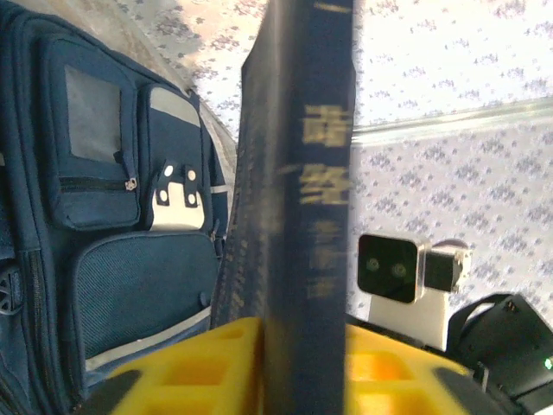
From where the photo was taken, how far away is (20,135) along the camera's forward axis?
26.2cm

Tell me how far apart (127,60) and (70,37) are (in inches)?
3.16

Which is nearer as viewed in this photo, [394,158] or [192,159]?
[192,159]

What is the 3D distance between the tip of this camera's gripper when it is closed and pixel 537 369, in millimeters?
204

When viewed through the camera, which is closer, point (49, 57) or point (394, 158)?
point (49, 57)

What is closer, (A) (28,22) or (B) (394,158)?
(A) (28,22)

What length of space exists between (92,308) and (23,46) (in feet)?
0.721

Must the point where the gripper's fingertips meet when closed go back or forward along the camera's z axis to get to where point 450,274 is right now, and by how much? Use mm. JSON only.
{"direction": "forward", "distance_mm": 89}

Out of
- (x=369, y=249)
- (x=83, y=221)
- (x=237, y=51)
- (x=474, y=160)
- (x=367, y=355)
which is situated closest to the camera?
(x=367, y=355)

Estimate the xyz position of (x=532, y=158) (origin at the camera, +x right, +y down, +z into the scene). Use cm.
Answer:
(60.8, -11.5, 79.0)

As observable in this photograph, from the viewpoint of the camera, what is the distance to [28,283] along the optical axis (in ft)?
0.836

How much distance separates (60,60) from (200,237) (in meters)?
0.266

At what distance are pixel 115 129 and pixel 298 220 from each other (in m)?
0.345

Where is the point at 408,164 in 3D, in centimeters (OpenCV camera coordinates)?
(33.7, -10.8, 85.1)

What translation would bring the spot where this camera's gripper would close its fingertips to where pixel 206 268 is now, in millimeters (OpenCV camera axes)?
(-98, 52, 391)

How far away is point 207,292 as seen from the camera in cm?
48.0

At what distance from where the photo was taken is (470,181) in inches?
32.05

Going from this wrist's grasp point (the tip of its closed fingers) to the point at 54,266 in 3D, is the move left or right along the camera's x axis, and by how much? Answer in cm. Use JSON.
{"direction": "left", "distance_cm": 17.9}

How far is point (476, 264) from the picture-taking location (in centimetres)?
77.7

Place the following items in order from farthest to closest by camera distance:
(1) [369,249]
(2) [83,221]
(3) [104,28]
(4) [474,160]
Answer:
(4) [474,160] > (3) [104,28] > (2) [83,221] > (1) [369,249]

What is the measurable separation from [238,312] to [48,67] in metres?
0.274

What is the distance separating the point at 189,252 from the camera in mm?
448

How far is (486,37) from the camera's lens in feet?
1.872

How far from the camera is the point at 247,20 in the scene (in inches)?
20.96

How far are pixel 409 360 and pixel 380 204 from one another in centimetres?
82.2

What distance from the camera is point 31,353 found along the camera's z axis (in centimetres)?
25.5

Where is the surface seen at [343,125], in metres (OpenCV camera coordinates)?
(0.012, -0.014, 0.059)
